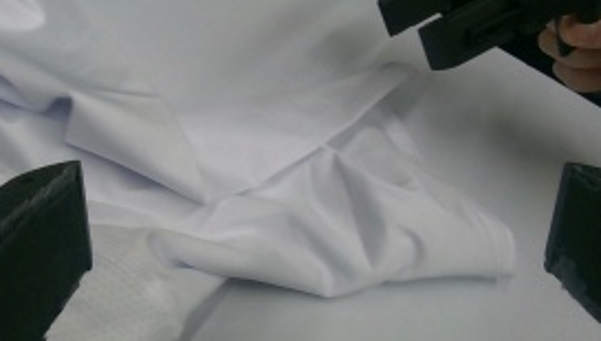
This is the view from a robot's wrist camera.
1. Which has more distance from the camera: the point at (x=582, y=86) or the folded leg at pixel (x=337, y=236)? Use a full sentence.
Seen from the camera, of the folded leg at pixel (x=337, y=236) and the point at (x=582, y=86) the further one is the point at (x=582, y=86).
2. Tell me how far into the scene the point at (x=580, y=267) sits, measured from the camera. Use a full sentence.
Looking through the camera, the point at (x=580, y=267) is about 9 centimeters away.
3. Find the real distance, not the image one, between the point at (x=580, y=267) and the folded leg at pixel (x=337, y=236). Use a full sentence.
The straight-line distance between the point at (x=580, y=267) and the folded leg at pixel (x=337, y=236) is 13 centimeters.
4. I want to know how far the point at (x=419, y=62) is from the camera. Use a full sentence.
Along the camera's viewing axis, the point at (x=419, y=62) is 35 centimeters out.
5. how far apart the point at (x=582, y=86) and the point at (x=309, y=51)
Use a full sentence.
Measured in 3D, the distance from the point at (x=582, y=86) to the point at (x=309, y=51) is 16 centimeters.
